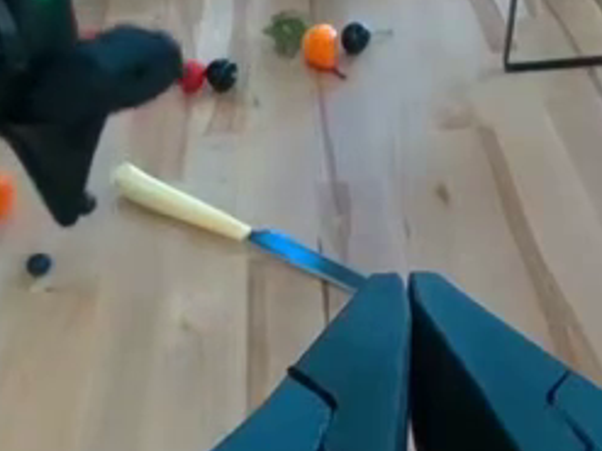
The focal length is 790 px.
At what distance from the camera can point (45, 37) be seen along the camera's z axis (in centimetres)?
39.8

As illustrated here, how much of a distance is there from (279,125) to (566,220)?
215 mm

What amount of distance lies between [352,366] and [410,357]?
0.01m

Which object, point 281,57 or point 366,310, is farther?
point 281,57

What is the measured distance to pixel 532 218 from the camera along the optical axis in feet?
1.61

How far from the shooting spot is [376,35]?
66.2cm

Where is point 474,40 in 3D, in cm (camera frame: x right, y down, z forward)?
(14.5, -15.4, 64.5)

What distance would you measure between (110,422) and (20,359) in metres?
0.07

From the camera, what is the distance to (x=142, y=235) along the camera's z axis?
50.5 cm

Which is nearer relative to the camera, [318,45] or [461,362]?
[461,362]

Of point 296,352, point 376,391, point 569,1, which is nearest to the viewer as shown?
point 376,391

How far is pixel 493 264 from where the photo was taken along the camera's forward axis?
463 millimetres

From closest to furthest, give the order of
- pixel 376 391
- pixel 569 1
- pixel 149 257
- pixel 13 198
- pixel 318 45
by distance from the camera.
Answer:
1. pixel 376 391
2. pixel 149 257
3. pixel 13 198
4. pixel 318 45
5. pixel 569 1

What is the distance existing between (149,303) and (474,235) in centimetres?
19.7

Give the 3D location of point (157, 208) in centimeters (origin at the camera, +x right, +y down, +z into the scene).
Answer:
(-9.2, -1.2, 51.7)

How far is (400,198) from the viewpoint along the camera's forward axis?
51.2cm

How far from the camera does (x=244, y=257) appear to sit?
1.587ft

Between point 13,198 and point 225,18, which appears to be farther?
point 225,18

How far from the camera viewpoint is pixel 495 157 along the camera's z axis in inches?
21.00

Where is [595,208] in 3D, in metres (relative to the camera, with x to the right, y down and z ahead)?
(0.187, -0.011, 0.490)

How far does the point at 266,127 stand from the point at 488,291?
0.699 feet

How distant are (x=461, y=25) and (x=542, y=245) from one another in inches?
10.42

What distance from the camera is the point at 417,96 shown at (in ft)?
1.94
